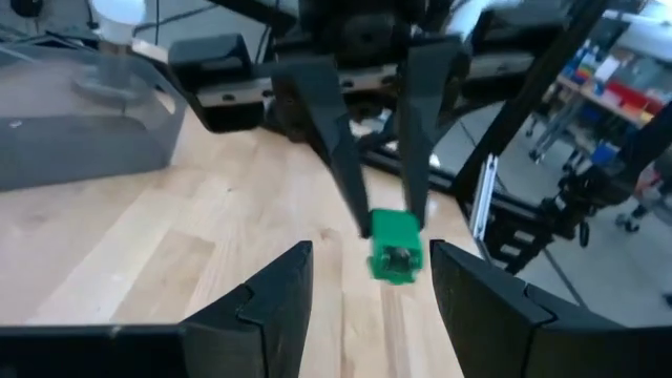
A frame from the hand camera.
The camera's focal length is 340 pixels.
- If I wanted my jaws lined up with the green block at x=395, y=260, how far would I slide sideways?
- Looks like 0.9 centimeters right.
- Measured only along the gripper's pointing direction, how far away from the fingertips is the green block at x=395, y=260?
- 0.6 centimeters in the pointing direction.
